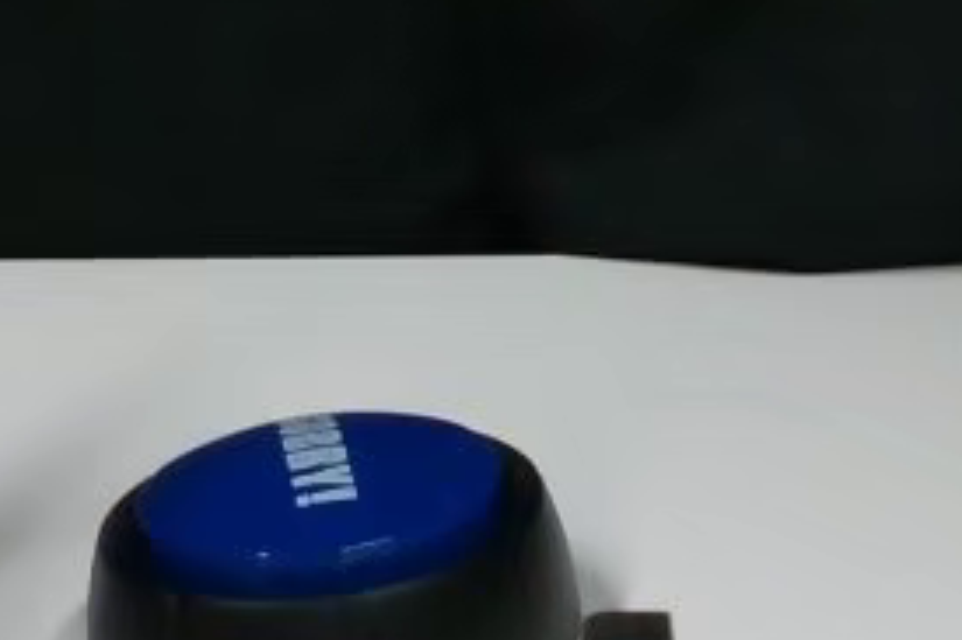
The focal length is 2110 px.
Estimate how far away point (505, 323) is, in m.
0.55
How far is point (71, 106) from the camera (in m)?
0.61
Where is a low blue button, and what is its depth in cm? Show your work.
Pixel: (320, 505)
Endpoints: (142, 524), (500, 488)
Apparent size = sqrt((500 - 142)^2 + (524 - 488)^2) = 360 px
Actual size ≈ 6.2 cm
Distance from the camera = focal length * actual size / apparent size = 2110 * 6.2 / 360 = 36.3 cm
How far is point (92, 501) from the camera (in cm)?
46.0
